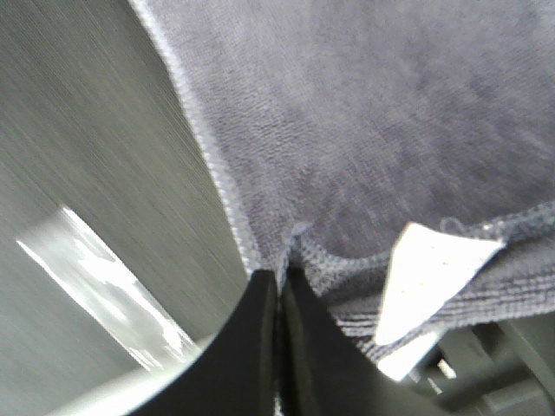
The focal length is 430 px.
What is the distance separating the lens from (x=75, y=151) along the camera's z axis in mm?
233

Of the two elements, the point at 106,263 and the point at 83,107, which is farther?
the point at 106,263

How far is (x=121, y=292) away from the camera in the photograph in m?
0.278

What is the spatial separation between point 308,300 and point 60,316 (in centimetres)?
25.0

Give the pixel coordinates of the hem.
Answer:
(217, 165)

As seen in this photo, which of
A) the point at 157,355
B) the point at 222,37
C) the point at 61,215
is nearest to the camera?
the point at 222,37

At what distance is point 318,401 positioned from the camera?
0.061m

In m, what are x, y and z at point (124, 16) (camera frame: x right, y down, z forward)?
(-0.071, -0.081, 0.202)

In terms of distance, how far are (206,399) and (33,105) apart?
21.0 cm

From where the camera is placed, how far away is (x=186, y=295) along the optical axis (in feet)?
0.914

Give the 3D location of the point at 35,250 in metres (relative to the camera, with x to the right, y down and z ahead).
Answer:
(-0.146, 0.037, 0.263)

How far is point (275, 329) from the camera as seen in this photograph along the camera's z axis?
0.097m

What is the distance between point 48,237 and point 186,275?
0.085 metres

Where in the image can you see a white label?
[426,278]

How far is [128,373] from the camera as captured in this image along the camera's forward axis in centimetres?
31.1

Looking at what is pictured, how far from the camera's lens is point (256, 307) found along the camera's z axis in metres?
0.094

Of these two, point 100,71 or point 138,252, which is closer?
point 100,71

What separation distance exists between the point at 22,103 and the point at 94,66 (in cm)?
4.5

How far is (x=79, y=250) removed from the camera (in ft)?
0.864
